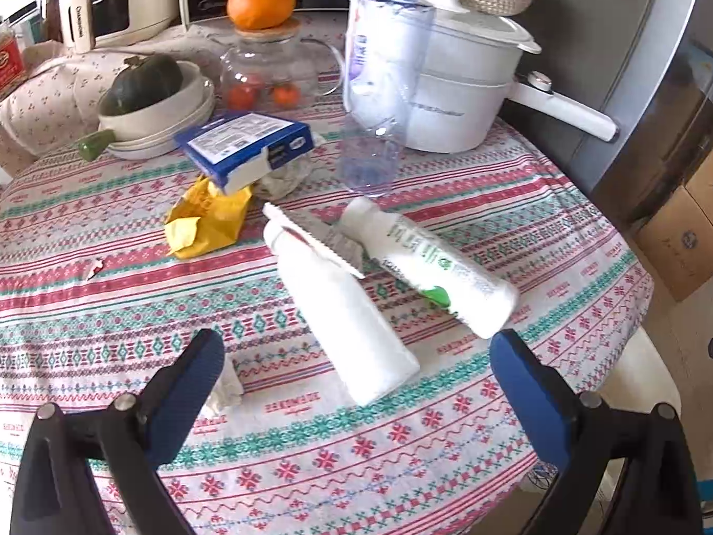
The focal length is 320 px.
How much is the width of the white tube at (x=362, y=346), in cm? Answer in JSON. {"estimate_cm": 4.6}
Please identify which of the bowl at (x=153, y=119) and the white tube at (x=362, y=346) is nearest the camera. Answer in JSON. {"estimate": "white tube"}
